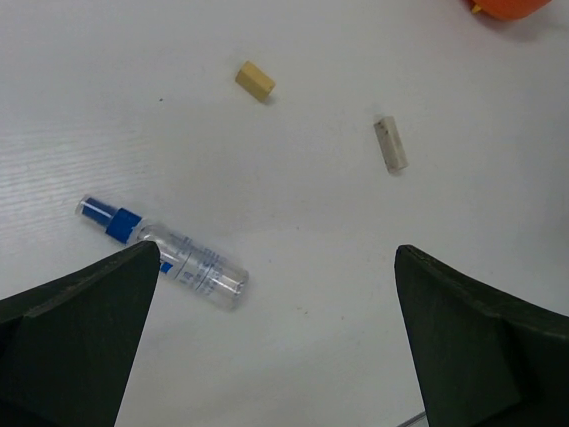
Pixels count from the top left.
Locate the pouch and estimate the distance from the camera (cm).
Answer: No pouch visible.
